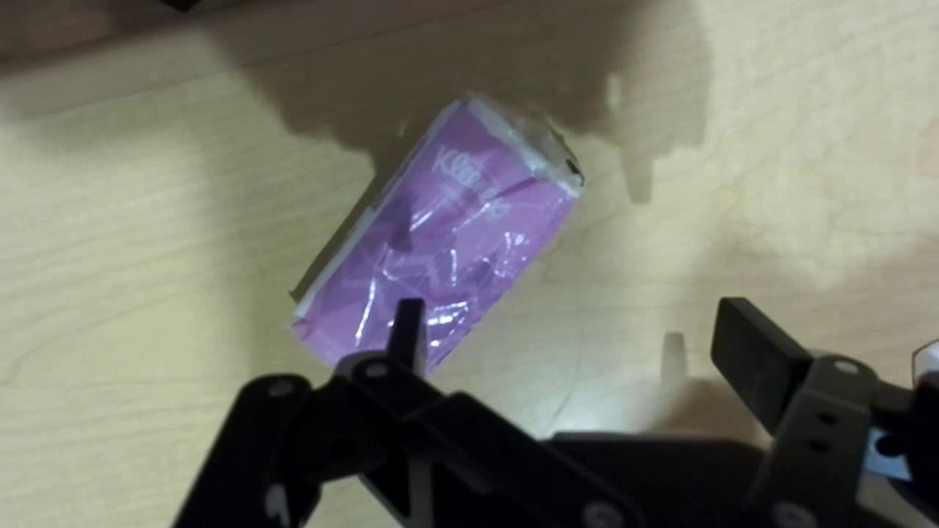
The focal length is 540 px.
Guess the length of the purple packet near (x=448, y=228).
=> 4.8 inches.
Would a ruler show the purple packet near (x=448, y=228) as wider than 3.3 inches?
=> No.
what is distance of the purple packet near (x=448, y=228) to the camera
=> 7.5 inches.
